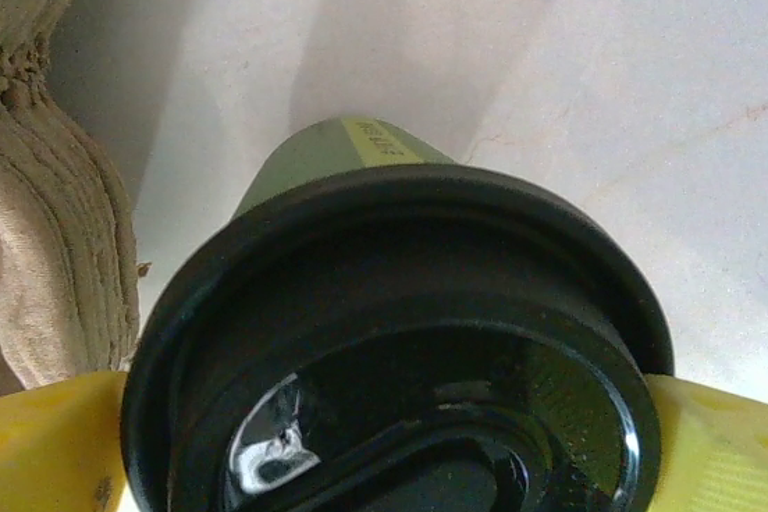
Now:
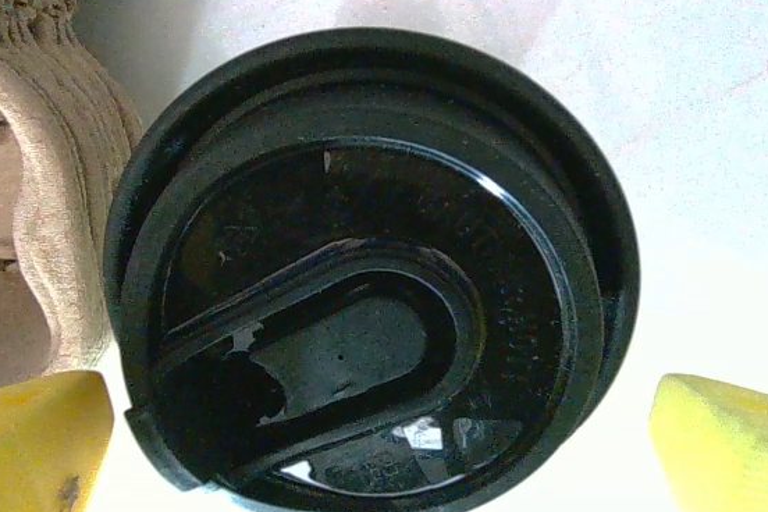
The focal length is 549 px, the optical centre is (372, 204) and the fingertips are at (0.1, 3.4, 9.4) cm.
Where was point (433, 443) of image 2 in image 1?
out of view
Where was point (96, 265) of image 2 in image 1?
[84, 344]
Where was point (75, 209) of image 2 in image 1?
[62, 296]
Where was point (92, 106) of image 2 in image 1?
[73, 178]
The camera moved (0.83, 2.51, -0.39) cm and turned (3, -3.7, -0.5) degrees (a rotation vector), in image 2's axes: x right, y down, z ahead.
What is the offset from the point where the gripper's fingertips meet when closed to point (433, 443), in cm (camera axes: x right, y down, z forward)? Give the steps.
Same point in image 1: out of view, so can't triangulate
Estimated depth ≈ 8.6 cm
Right of the camera = (x − centre x) × depth / focal length = (433 − 372) × 8.6 / 549 = 1.0 cm
Down from the camera = (y − centre y) × depth / focal length = (443 − 204) × 8.6 / 549 = 3.7 cm
From the fingertips = (right, down, depth) − fingertips = (1.0, 3.7, 8.6) − (0.1, 3.4, 9.4) = (0.9, 0.3, -0.8) cm
Would closing now pinch that exact spot? yes
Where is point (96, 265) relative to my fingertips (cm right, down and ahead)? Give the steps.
Same point in image 1: (84, 344)
Lens distortion: small
Corrected for the turn = (84, 344) rotated by (-3, 3.7, 0.5) degrees = (123, 368)
Shift in y = 368 − 265 = 103 px
Pixels from centre = 368 − 204 = 164 px
Depth = (focal length × move down − pixels from centre × move ahead) / shift = (549 × 2.51 − 164 × (-0.39)) / 103 = (1377.99 − (-63.96)) / 103 = 1441.95 / 103 = 14.0 cm
Right of the camera = (x − centre x) × depth / focal length = (96 − 372) × 14.0 / 549 = -7.0 cm
Down from the camera = (y − centre y) × depth / focal length = (265 − 204) × 14.0 / 549 = 1.6 cm
From the fingertips = (right, down, depth) − fingertips = (-7.0, 1.6, 14.0) − (0.1, 3.4, 9.4) = (-7.1, -1.8, 4.6) cm
Would closing now pinch that exact spot? no
